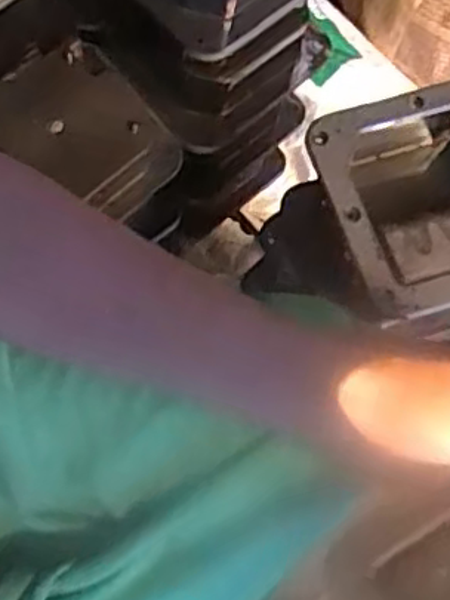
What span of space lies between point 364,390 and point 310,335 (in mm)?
32

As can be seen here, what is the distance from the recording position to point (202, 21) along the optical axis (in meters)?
0.535

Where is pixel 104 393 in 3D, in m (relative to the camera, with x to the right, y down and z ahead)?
(-0.062, 0.047, 0.433)

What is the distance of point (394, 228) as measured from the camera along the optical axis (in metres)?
0.501

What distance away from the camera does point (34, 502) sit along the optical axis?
447 mm

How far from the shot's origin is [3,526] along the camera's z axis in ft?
1.463

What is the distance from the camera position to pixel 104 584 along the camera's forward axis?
444 mm

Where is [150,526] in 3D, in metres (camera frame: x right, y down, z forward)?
(-0.040, 0.114, 0.442)

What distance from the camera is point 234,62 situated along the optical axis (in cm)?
59.0

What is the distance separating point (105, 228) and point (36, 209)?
3.4 centimetres

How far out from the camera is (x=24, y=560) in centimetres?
45.4

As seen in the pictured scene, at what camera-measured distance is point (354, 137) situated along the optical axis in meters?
0.521

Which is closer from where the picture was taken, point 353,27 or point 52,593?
point 52,593

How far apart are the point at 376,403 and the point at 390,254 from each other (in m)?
0.143

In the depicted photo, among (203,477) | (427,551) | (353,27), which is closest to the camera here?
(427,551)

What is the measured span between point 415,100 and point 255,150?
237mm

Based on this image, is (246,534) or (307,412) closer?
(307,412)

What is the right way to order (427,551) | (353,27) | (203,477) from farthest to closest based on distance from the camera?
1. (353,27)
2. (203,477)
3. (427,551)

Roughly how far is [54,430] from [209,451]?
0.262 ft

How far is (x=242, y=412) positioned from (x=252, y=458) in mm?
31

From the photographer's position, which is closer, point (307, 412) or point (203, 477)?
point (307, 412)

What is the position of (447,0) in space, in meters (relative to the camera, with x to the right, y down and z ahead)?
(0.220, -0.300, 0.856)

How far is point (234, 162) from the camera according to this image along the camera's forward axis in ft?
2.402
